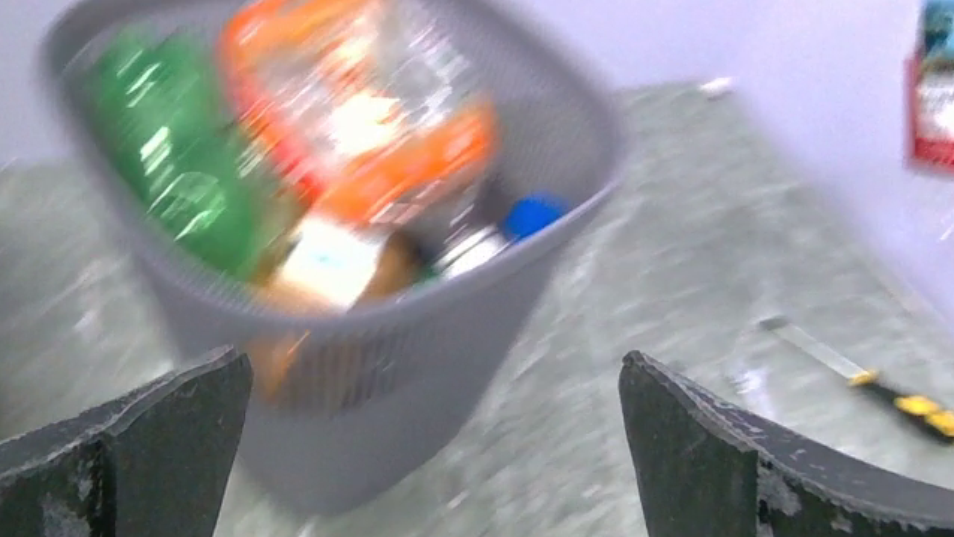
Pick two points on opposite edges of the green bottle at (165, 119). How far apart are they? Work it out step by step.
Physical size ~ 13.5 cm
Edges: (122, 34), (245, 278)
Apparent size = sqrt((245 - 122)**2 + (278 - 34)**2) = 273 px
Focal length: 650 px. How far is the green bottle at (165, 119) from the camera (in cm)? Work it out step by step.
Distance = focal length * physical size / apparent size = 650 * 13.5 / 273 = 32.1 cm
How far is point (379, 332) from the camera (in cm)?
24.2
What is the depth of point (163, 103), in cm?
30.6
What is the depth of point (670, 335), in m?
0.638
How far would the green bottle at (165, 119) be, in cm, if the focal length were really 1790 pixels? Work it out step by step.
Distance = focal length * physical size / apparent size = 1790 * 13.5 / 273 = 88.5 cm
